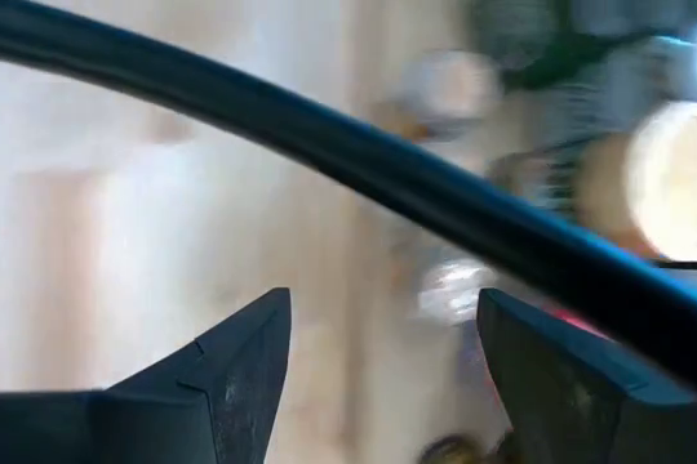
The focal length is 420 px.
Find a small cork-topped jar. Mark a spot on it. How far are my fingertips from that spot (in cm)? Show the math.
Where the fingertips would meet: at (387, 305), depth ~ 10.9 cm
Small cork-topped jar: at (662, 181), depth ~ 14.4 cm
Forward = object depth - fingertip depth = 14.4 - 10.9 = 3.5 cm
Right of the fingertips ~ 9.9 cm
Down from the fingertips ~ -3.7 cm
Straight-line distance = sqrt(forward**2 + right**2 + down**2) = sqrt(3.5**2 + 9.9**2 + (-3.7)**2) = 11.1 cm
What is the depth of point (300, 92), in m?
0.269
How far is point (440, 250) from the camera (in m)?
0.244
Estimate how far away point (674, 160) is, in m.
0.145
